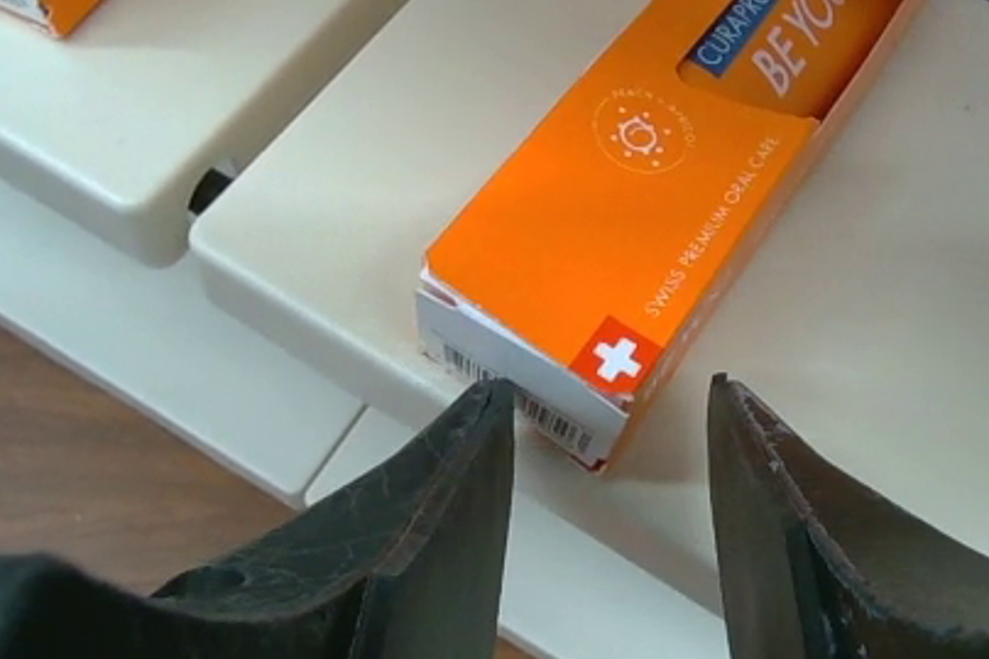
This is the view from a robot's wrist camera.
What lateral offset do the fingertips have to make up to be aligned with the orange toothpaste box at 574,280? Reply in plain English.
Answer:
The lateral offset of the orange toothpaste box at 574,280 from the gripper fingertips is 5 mm to the left.
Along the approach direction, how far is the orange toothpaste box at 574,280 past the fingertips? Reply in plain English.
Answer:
Measured along the approach axis, the fingertips are short of the orange toothpaste box at 574,280 by 7 mm.
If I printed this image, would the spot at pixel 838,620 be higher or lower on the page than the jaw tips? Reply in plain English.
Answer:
The spot at pixel 838,620 is lower in the image.
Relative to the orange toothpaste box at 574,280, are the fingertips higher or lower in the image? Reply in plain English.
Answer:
In the image, the fingertips appear lower than the orange toothpaste box at 574,280.
